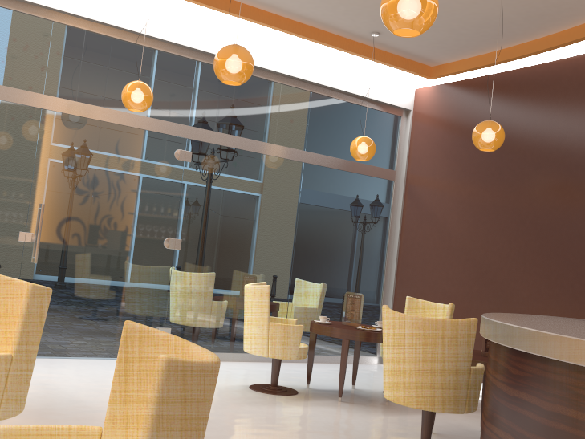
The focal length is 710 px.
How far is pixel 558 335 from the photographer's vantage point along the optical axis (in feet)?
9.29

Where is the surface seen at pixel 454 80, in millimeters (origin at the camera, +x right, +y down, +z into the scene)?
(2152, -1846, 9549)

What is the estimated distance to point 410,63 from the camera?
30.3 feet

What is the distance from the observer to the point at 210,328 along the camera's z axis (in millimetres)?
8208

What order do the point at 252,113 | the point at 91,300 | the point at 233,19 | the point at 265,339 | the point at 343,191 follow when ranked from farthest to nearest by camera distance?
the point at 343,191, the point at 252,113, the point at 233,19, the point at 91,300, the point at 265,339

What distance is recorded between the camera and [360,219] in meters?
9.48

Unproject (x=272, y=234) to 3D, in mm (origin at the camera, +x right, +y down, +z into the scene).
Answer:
(-246, 186, 8683)

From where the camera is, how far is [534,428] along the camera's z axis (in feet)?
9.74

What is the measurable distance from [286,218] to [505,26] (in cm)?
331

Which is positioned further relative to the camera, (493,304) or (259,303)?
(493,304)

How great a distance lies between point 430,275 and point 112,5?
16.6ft

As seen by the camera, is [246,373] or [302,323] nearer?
[246,373]

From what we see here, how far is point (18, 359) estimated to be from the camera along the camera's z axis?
11.1 ft

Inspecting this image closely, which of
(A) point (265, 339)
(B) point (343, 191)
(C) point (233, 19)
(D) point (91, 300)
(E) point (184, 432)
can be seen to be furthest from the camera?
(B) point (343, 191)

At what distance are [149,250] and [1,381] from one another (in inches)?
175

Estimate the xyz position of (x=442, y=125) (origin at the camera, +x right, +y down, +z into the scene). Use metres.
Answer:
(1.96, -1.23, 9.38)

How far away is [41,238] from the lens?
708 cm

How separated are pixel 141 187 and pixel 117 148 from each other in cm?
50

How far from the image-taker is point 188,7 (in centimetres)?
772

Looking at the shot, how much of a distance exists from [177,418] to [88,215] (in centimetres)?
598

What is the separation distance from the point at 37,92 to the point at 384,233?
4890 mm

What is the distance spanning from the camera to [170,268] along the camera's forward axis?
25.9ft

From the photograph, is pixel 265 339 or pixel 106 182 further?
pixel 106 182
